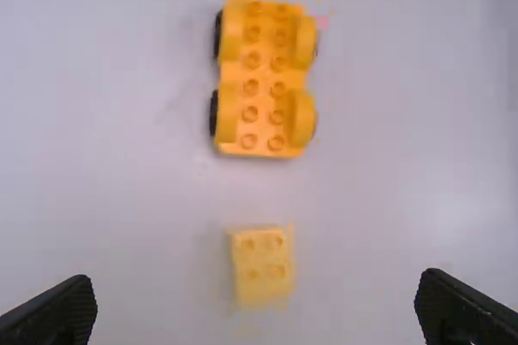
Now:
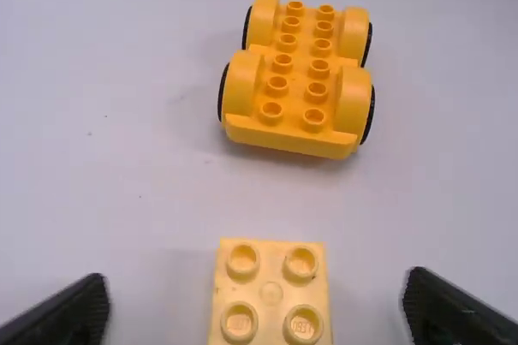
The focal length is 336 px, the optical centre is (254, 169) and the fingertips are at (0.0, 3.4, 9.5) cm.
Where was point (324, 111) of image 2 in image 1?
[283, 131]
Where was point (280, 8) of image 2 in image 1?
[243, 17]
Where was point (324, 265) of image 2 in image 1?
[287, 242]
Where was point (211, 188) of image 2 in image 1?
[212, 188]
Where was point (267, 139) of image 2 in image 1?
[247, 155]
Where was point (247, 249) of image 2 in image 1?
[249, 241]
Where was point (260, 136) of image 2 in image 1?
[242, 155]
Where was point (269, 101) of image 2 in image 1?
[247, 130]
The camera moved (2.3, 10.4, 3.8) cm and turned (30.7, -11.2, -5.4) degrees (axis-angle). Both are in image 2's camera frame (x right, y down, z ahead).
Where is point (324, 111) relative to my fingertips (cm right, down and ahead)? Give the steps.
Same point in image 1: (283, 131)
Lens distortion: small
Corrected for the turn = (283, 131) rotated by (-30.7, 11.2, 5.4) degrees = (353, 330)
Shift in y = 330 - 111 = 219 px
Pixels from centre = 330 - 169 = 161 px
Depth = (focal length × move down - pixels from centre × move ahead) / shift = (336 × 10.4 - 161 × 3.8) / 219 = (3494.4 - 611.8) / 219 = 2882.6 / 219 = 13.2 cm
Right of the camera = (x - centre x) × depth / focal length = (324 - 254) × 13.2 / 336 = 2.8 cm
Down from the camera = (y - centre y) × depth / focal length = (111 - 169) × 13.2 / 336 = -2.3 cm
From the fingertips = (right, down, depth) - fingertips = (2.8, -2.3, 13.2) - (0.0, 3.4, 9.5) = (2.8, -5.7, 3.7) cm
Between the fingers? no
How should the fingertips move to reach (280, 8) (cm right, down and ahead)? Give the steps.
Same point in image 1: (243, 17)
Lens distortion: small
Corrected for the turn = (243, 17) rotated by (-30.7, 11.2, 5.4) degrees = (314, 209)
Shift in y = 209 - 8 = 201 px
Pixels from centre = 209 - 169 = 40 px
Depth = (focal length × move down - pixels from centre × move ahead) / shift = (336 × 10.4 - 40 × 3.8) / 201 = (3494.4 - 152) / 201 = 3342.4 / 201 = 16.6 cm
Right of the camera = (x - centre x) × depth / focal length = (280 - 254) × 16.6 / 336 = 1.3 cm
Down from the camera = (y - centre y) × depth / focal length = (8 - 169) × 16.6 / 336 = -8.0 cm
From the fingertips = (right, down, depth) - fingertips = (1.3, -8.0, 16.6) - (0.0, 3.4, 9.5) = (1.3, -11.4, 7.1) cm
Between the fingers? no
